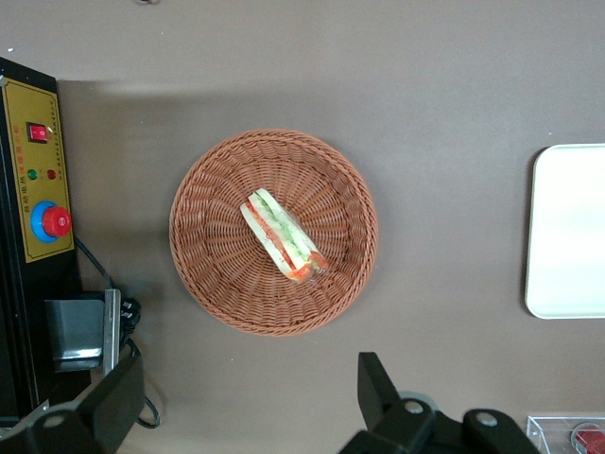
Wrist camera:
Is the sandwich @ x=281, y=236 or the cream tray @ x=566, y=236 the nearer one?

the sandwich

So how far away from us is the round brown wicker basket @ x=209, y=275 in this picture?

around 55.5 cm

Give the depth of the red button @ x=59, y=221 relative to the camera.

around 50.2 cm

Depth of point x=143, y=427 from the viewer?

around 62.8 cm

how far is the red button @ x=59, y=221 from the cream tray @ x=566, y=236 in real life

around 73.9 cm

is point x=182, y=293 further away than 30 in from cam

no

